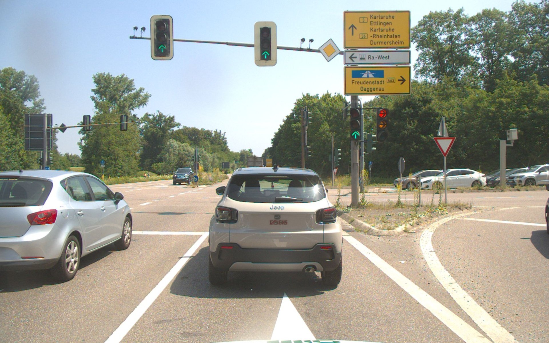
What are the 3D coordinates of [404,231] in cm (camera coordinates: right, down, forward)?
(304, 144, 1117)

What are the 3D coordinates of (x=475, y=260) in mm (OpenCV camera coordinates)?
(3456, 1529, 8095)

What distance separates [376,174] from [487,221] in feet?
148

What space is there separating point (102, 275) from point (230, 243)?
7.25 ft

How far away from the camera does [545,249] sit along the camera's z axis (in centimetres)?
925

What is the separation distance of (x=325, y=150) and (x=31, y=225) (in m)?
65.6

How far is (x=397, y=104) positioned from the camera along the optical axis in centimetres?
5695

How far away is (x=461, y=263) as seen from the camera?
304 inches

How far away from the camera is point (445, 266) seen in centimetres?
751

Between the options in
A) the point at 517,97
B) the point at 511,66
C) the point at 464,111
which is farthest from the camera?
the point at 511,66

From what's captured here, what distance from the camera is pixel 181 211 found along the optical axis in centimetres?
1677

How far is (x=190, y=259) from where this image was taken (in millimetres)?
7859

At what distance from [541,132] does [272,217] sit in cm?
5840

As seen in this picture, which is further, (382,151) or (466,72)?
(466,72)

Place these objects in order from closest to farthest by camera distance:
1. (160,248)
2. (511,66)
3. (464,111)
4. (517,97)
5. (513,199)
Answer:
(160,248) → (513,199) → (517,97) → (464,111) → (511,66)

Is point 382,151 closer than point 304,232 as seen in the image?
No

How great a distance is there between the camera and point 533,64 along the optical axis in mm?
60492

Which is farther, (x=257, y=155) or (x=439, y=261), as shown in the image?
(x=257, y=155)

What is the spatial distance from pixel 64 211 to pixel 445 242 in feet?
24.8

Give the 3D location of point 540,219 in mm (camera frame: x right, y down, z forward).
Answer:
(8088, 1497, 14281)

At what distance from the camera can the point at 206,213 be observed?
16039 mm

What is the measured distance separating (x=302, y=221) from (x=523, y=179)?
29918mm

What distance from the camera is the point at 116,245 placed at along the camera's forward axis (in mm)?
8310
